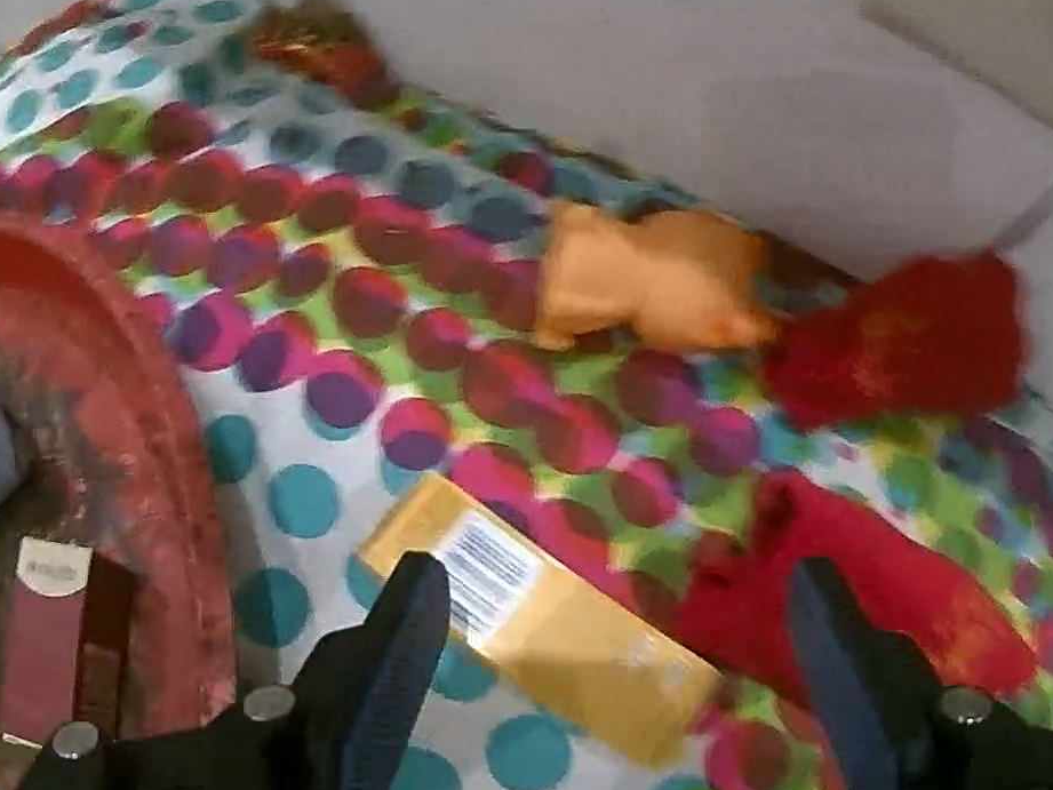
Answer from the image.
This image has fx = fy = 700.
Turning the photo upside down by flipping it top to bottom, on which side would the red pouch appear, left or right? Right.
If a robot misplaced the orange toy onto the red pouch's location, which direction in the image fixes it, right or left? Left.
